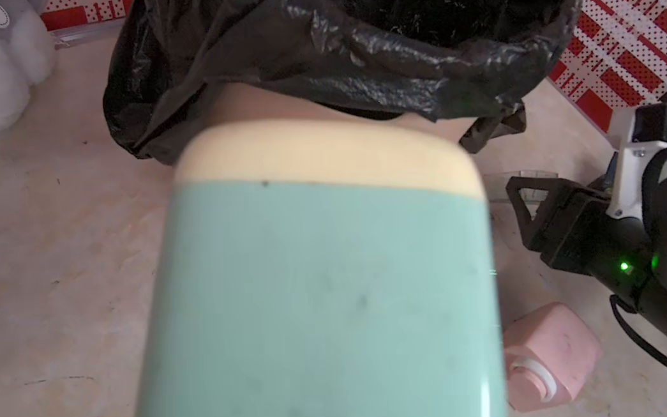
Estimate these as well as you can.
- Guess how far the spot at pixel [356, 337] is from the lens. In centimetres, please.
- 5.7 centimetres
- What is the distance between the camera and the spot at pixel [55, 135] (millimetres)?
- 417 millimetres
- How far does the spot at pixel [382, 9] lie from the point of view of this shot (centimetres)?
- 36.1 centimetres
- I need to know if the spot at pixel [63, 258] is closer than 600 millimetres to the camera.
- Yes
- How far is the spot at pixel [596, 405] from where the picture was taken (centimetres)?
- 44.7 centimetres
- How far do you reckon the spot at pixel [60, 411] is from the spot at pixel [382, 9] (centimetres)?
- 39.0 centimetres
